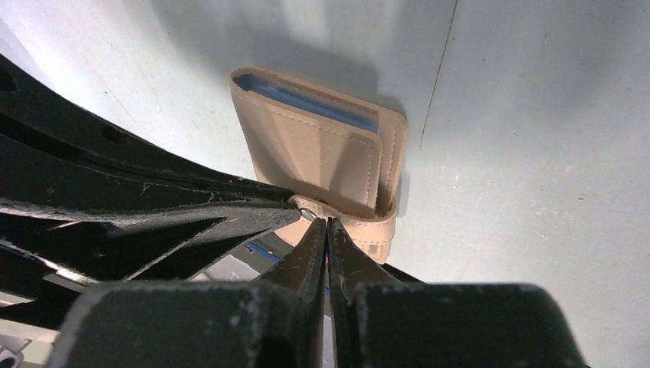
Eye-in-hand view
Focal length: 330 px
The front-to-back separation from the spot at pixel (382, 60) back to the spot at pixel (161, 66) is 3 inches.
The spot at pixel (603, 338) lies at a distance from the spot at pixel (22, 29) of about 17 inches.
Seen from the camera, the spot at pixel (351, 47) lies at a depth of 4 inches.
The camera is separated from the spot at pixel (428, 168) by 5 inches.
The spot at pixel (603, 338) is at a depth of 5 inches.
Measured from the camera, the spot at pixel (308, 145) is 5 inches away.
The distance between the lens and the spot at pixel (22, 29) is 11 inches.
